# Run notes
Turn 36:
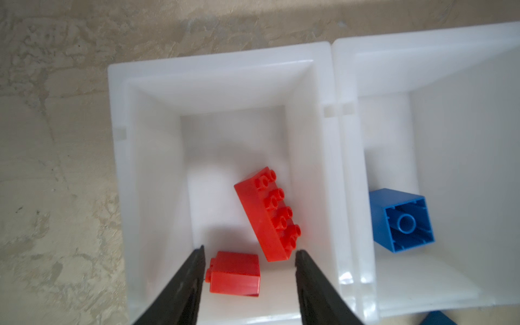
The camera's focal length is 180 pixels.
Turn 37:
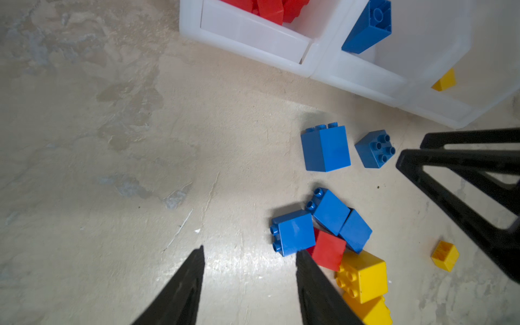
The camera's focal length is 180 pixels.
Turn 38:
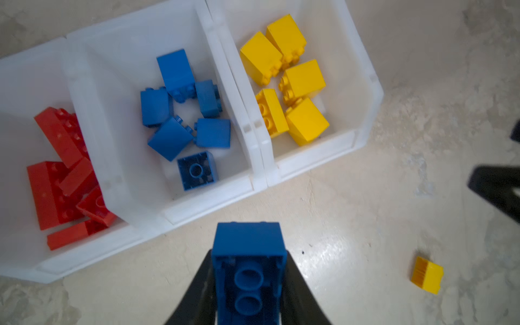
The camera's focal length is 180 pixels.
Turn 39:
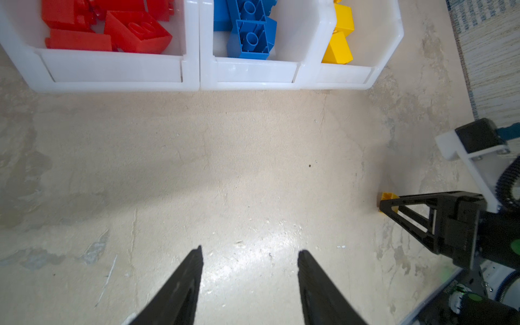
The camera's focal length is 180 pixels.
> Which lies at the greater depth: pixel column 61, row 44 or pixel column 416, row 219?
pixel column 416, row 219
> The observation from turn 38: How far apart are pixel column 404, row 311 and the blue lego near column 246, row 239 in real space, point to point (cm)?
28.2cm
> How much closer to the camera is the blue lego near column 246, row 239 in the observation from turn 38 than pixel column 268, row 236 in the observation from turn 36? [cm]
5.3cm
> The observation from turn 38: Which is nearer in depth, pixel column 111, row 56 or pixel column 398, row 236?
pixel column 111, row 56
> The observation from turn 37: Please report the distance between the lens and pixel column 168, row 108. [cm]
16.2cm
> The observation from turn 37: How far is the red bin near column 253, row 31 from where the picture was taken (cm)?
14.6cm
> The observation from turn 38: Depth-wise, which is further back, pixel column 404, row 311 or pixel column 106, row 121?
pixel column 404, row 311
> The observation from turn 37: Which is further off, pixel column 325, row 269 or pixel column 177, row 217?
pixel column 325, row 269
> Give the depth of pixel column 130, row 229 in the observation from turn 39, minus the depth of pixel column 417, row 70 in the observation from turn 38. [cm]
-7.9cm
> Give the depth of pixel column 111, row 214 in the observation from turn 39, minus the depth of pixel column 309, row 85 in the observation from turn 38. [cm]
-3.9cm
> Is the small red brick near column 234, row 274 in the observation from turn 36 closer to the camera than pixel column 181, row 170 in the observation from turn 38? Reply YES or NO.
YES
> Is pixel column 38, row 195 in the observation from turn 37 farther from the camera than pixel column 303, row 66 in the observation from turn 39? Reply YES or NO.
NO
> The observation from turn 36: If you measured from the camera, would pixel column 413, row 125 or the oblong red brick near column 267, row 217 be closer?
the oblong red brick near column 267, row 217
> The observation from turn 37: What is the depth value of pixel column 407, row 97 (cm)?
19.9cm
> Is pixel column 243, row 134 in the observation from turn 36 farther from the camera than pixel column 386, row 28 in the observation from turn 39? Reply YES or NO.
NO
